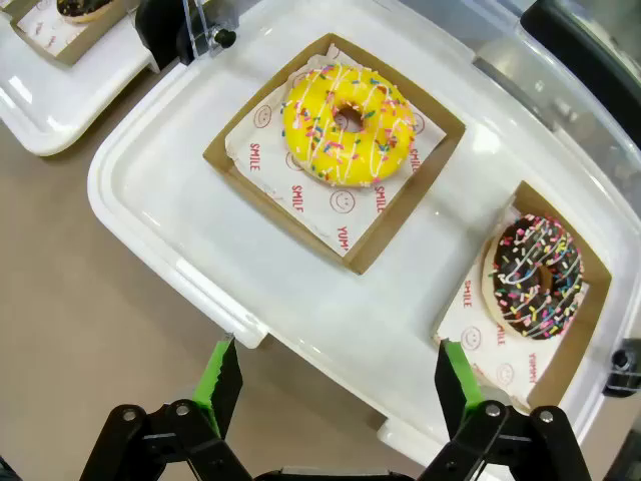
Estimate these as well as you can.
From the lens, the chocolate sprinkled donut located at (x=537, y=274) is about 0.229m away.
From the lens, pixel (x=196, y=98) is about 0.249m away.
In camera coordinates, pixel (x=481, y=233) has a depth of 0.267m.
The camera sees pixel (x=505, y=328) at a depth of 0.253m.
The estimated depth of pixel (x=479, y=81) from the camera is 0.293m.
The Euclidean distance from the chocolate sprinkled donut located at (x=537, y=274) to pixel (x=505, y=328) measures 0.051m.
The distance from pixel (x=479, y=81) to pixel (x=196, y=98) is 0.249m.
